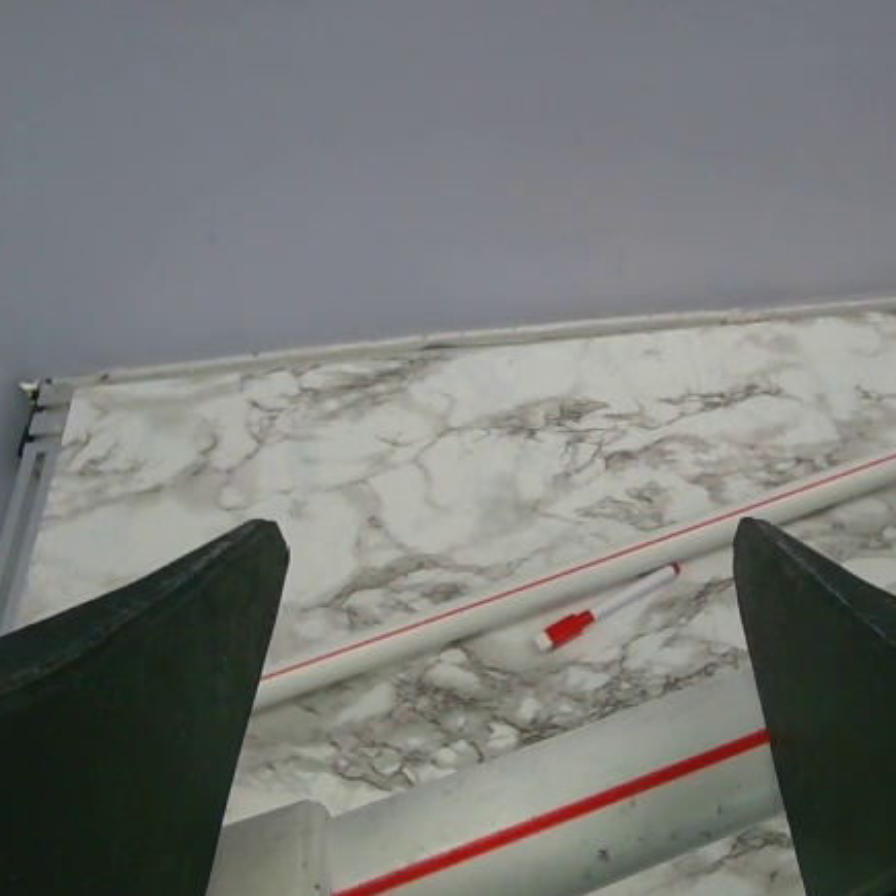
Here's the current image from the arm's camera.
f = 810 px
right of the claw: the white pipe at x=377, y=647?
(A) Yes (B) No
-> B
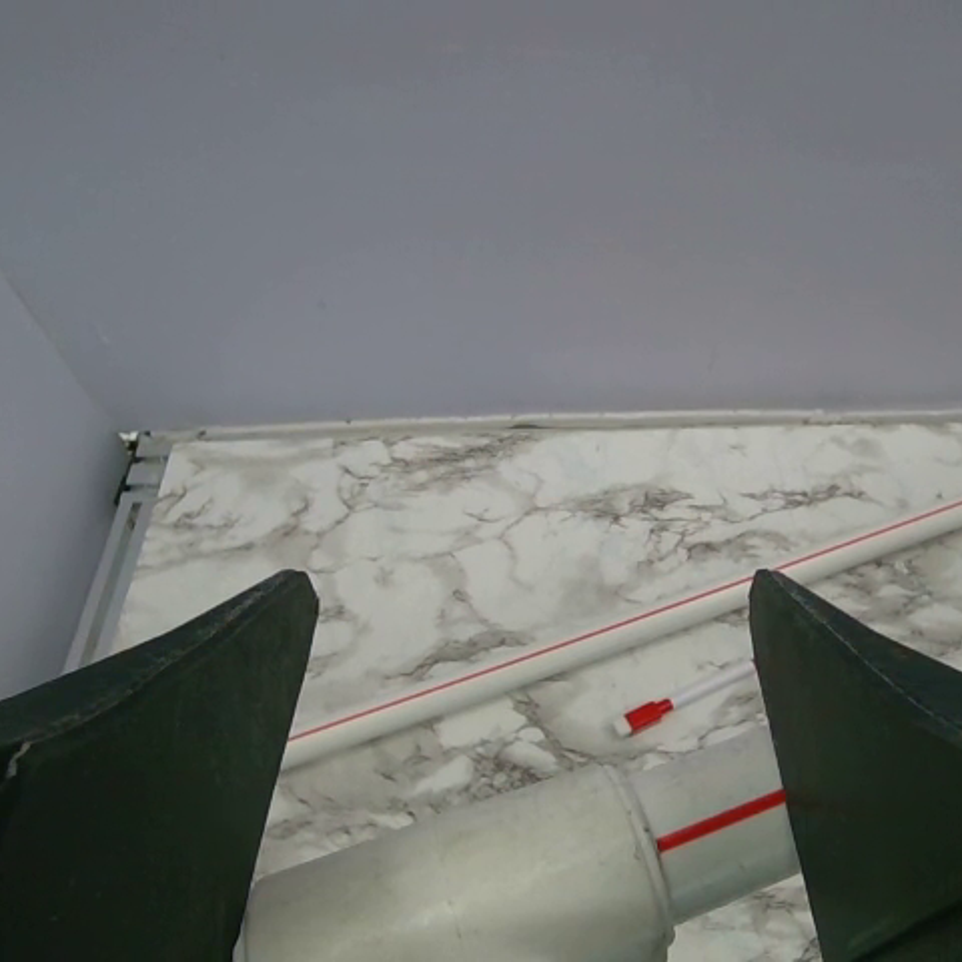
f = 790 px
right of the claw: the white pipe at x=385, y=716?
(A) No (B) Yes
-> A
